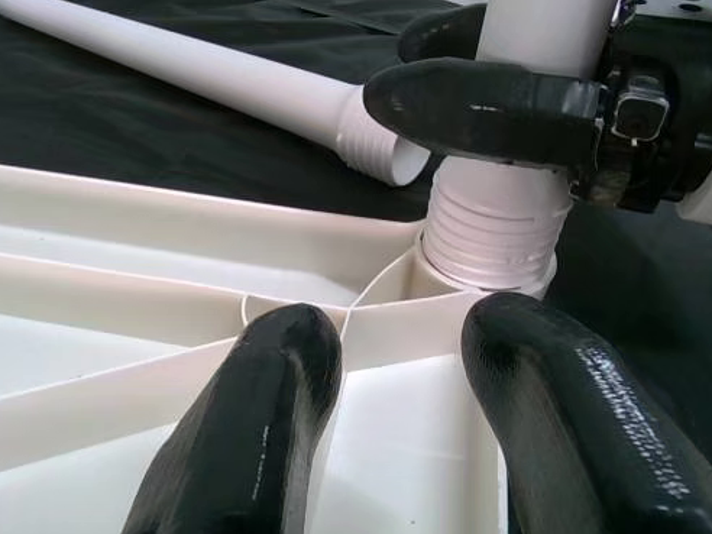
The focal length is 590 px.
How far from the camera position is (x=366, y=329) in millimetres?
190

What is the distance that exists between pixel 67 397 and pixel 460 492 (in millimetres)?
114

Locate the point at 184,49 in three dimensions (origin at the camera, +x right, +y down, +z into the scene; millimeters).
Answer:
(-96, -120, 323)

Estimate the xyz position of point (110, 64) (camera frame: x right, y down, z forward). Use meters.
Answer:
(-0.156, -0.128, 0.367)

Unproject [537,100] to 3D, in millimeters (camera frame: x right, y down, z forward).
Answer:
(45, -42, 147)

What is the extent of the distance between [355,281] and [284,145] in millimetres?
112

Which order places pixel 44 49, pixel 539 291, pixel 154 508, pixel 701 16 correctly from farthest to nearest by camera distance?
1. pixel 44 49
2. pixel 539 291
3. pixel 701 16
4. pixel 154 508

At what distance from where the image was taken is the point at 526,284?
0.670 feet

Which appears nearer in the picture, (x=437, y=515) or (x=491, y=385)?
(x=491, y=385)

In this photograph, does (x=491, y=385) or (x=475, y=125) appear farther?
(x=475, y=125)

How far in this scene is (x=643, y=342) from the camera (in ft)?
0.777

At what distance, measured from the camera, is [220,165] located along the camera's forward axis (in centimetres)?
29.7

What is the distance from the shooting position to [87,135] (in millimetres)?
311

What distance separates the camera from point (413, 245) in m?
0.218

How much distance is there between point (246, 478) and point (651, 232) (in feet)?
0.921

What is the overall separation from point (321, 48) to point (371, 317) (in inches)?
12.17

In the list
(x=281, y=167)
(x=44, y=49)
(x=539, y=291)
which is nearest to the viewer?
(x=539, y=291)

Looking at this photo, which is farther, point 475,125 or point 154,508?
point 475,125

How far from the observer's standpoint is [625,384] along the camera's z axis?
0.218ft

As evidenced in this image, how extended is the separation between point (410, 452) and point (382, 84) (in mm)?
107

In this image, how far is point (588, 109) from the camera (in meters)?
0.146

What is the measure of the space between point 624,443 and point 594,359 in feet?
0.041

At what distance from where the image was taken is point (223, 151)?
1.005 ft
